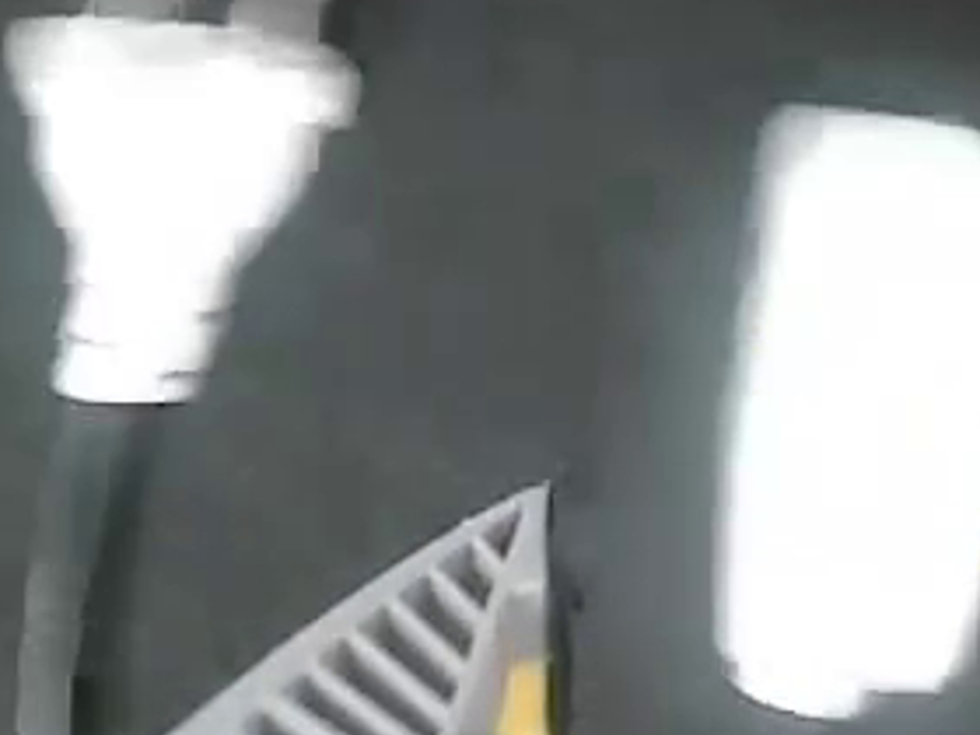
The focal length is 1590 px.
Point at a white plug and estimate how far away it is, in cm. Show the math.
Pixel: (173, 131)
Endpoints: (43, 185), (317, 147)
Span in pixels = √((317 − 43)² + (185 − 147)²) = 277 px
Actual span ≈ 2.9 cm
Depth = focal length × actual span / span in pixels = 1590 × 2.9 / 277 = 16.6 cm
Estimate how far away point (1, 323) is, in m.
0.170
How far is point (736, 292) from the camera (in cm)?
16.5
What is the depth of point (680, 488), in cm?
16.9
